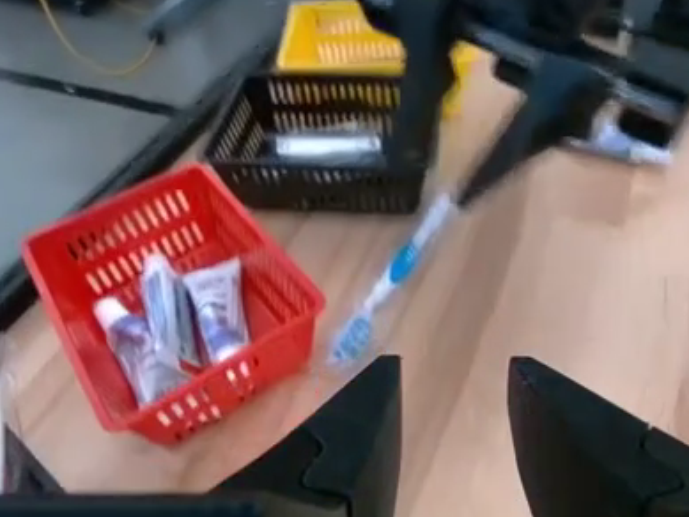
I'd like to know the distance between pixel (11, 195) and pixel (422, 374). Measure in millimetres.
1923mm

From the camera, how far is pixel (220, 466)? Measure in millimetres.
292mm

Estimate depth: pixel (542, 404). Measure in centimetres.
8.1cm

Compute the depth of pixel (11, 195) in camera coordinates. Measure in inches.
74.6in

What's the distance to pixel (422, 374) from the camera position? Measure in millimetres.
314mm

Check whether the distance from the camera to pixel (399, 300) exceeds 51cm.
no

